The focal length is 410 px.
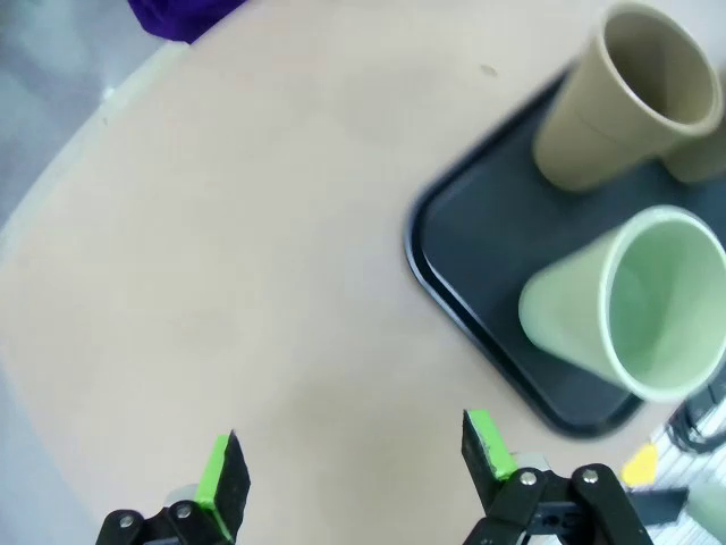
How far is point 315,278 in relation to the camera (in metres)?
0.320

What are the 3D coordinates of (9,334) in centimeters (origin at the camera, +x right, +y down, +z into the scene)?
(-40.9, 6.7, 34.7)

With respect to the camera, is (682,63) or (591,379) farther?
(591,379)

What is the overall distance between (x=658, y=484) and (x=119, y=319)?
0.693 meters

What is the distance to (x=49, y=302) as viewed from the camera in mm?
343

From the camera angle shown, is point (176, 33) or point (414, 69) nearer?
point (414, 69)

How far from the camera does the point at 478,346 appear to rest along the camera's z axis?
0.996 feet

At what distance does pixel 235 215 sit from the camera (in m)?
0.329

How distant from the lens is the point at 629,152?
0.652 feet

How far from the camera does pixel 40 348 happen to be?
341 mm

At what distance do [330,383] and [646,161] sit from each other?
1.110 ft

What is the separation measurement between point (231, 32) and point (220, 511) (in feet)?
1.334

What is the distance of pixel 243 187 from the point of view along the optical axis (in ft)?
1.083

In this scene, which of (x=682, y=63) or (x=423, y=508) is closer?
(x=682, y=63)

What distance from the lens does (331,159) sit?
32.5cm

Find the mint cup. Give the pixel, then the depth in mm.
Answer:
(625, 301), 258 mm

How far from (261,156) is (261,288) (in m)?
0.112

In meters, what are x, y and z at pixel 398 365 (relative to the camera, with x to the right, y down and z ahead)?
(0.029, 0.068, 0.310)

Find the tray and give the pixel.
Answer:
[477,262]
